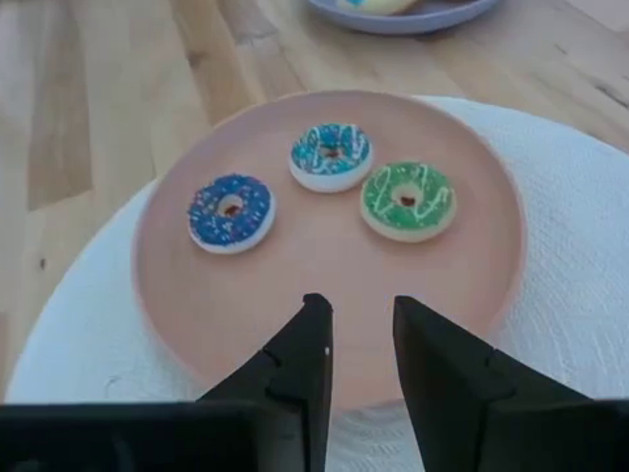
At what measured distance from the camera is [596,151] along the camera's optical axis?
0.247 m

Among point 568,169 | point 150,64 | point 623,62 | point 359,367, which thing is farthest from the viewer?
point 150,64

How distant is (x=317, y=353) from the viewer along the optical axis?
74 millimetres

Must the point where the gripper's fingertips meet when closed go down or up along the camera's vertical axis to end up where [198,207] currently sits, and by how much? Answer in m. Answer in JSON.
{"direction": "up", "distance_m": 0.035}

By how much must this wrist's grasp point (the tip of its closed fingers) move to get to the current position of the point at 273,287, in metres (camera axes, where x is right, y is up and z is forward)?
(-0.033, -0.007, 0.108)

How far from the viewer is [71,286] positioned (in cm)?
23.9

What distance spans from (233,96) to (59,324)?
198 mm

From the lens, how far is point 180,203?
0.795 feet

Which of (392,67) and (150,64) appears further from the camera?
(150,64)

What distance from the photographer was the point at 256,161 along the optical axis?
0.264m

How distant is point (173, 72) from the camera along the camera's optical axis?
13.94 inches

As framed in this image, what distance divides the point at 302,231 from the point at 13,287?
0.172 metres

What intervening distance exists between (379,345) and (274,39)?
0.284 meters

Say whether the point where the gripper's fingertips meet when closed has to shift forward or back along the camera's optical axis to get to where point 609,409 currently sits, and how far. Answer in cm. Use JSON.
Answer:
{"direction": "back", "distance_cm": 7.2}

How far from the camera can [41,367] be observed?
21.2 centimetres

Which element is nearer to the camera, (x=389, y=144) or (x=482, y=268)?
(x=482, y=268)

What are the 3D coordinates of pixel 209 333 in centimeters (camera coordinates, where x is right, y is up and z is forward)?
(-5.0, -4.6, 20.0)

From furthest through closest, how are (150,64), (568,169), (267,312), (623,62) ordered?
(150,64), (623,62), (568,169), (267,312)

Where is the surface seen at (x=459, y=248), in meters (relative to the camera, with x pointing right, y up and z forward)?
(0.073, -0.006, 0.213)

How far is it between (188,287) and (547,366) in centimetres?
17.2

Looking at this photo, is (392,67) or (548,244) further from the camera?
(392,67)

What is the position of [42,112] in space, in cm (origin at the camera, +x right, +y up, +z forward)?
(-22.2, 10.1, 34.6)

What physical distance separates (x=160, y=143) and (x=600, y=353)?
0.290 metres

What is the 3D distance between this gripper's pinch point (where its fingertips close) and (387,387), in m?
0.075

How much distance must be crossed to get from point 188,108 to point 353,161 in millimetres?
157

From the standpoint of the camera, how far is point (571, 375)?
0.590 feet

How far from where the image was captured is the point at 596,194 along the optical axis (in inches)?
9.04
